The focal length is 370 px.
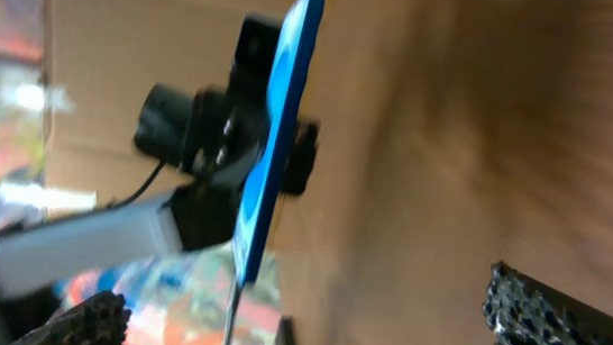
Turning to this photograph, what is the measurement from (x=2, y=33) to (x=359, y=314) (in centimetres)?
91.9

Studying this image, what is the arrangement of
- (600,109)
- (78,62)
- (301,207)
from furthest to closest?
(78,62)
(301,207)
(600,109)

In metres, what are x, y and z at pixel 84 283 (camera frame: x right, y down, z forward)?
(-0.633, 0.317, 1.002)

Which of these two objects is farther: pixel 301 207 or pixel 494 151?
pixel 301 207

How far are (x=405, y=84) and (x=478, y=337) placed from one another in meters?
0.236

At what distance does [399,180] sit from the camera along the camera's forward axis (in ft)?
1.127

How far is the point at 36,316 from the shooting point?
388 millimetres

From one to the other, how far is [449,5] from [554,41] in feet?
0.434

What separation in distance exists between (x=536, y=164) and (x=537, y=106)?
3.2 centimetres

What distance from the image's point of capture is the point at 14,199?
0.879 m

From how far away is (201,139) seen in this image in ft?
0.886

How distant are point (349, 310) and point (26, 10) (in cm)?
87.2

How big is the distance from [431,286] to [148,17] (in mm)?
771

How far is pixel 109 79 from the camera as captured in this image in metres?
0.803

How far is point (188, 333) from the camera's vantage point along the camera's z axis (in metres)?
1.100

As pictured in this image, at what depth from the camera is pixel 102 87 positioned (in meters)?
0.808

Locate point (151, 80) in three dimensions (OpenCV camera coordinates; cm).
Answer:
(-35.4, -20.9, 81.2)

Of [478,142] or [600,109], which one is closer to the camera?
[600,109]

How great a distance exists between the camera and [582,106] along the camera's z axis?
0.174 m

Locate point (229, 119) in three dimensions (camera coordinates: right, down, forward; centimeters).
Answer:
(-5.3, -3.6, 25.0)

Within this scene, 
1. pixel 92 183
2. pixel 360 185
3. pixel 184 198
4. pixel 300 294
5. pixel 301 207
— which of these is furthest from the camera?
pixel 92 183

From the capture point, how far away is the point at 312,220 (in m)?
0.632

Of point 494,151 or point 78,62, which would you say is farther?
point 78,62
